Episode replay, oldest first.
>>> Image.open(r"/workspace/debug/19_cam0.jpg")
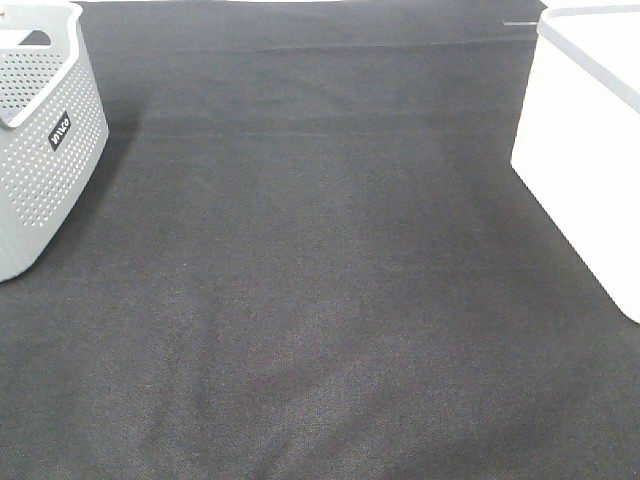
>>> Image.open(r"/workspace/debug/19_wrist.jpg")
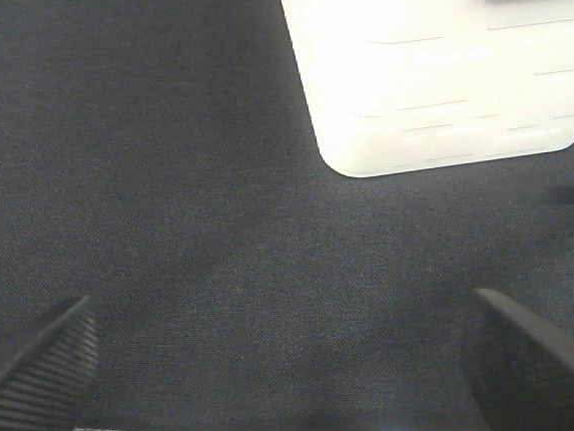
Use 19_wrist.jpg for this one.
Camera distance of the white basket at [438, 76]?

0.304 m from the camera.

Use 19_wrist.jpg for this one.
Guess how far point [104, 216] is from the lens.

Point [104, 216] sits about 0.389 m away.

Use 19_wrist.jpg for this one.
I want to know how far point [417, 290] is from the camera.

I'd say 0.360 m.

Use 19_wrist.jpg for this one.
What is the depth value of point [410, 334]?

0.343 m from the camera.

